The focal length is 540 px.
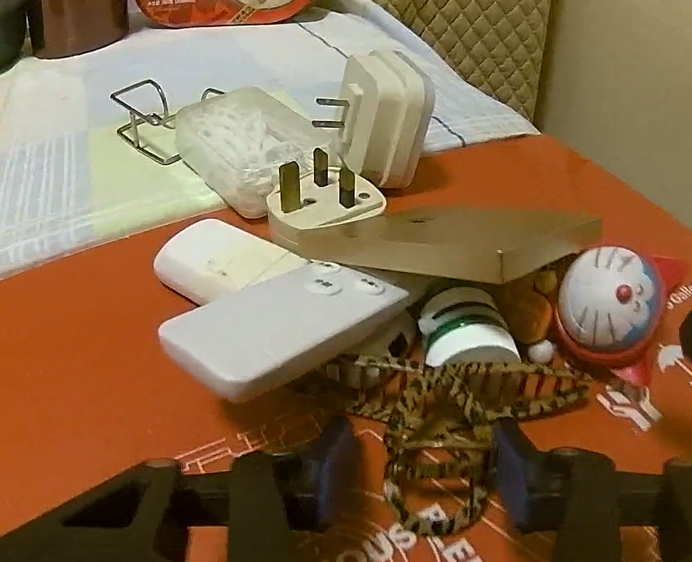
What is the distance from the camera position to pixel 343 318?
16.7 centimetres

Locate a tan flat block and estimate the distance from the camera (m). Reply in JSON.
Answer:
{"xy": [462, 248], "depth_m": 0.172}

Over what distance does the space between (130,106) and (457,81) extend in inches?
10.08

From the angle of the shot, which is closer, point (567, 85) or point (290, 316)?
point (290, 316)

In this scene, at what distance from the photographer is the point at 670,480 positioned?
0.255ft

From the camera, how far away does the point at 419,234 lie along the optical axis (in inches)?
7.60

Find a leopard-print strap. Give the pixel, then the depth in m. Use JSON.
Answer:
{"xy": [440, 416], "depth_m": 0.174}

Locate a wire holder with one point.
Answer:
[148, 117]

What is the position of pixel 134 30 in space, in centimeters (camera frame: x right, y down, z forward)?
(-23.8, -26.9, 51.7)

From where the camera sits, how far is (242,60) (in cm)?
43.8

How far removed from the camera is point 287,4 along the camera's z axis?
0.51m

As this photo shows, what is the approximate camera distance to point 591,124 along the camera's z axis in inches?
33.49

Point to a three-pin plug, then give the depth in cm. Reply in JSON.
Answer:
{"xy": [323, 204], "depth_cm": 24.4}

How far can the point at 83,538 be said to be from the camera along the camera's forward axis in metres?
0.07

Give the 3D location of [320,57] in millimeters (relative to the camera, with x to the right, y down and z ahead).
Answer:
(-26, -192, 445)

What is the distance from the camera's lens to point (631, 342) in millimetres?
171

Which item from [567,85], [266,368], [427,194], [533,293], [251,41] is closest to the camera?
[266,368]

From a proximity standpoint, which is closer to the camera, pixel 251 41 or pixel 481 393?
pixel 481 393

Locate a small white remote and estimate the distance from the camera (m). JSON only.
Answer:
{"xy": [214, 263], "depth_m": 0.218}

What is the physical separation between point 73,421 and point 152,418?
0.03 metres

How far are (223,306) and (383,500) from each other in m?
0.08

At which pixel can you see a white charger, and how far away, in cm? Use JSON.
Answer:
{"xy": [385, 124], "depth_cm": 25.9}

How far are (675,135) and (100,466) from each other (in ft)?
2.80
